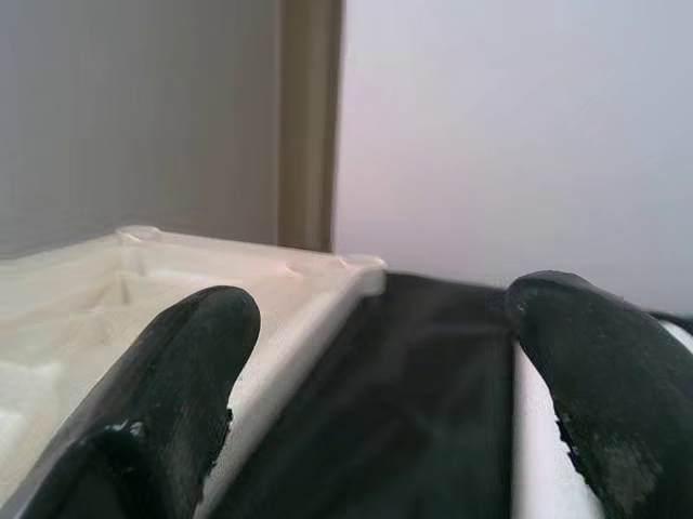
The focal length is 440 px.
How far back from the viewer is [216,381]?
0.251 ft

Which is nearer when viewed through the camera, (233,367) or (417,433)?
(233,367)

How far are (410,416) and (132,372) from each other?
10.86 inches

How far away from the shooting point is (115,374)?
6.3 centimetres

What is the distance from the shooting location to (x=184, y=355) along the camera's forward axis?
69mm

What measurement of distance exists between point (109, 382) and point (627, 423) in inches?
2.95

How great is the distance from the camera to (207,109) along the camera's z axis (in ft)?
2.70

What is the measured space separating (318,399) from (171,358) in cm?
26.8

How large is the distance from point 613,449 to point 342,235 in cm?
49.7

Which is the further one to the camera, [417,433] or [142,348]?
[417,433]

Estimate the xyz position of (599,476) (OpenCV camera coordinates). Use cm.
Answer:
(4.0, 3.5, 6.8)

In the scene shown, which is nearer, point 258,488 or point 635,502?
point 635,502

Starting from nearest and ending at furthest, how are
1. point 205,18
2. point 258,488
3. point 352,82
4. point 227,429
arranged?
point 227,429, point 258,488, point 352,82, point 205,18

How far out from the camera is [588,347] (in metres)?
0.07

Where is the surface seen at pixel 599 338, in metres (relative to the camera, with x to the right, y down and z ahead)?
(0.041, 0.014, 0.070)

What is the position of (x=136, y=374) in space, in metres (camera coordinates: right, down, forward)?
(-0.030, 0.017, 0.062)

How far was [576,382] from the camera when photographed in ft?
0.24

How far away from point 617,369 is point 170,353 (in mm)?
68

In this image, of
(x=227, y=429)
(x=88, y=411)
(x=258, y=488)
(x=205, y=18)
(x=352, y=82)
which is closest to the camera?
(x=88, y=411)

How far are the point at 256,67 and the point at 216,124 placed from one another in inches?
5.90

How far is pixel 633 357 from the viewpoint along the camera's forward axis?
0.211 feet

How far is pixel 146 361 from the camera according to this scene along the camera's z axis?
6.4cm

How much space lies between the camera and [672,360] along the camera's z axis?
0.203 feet
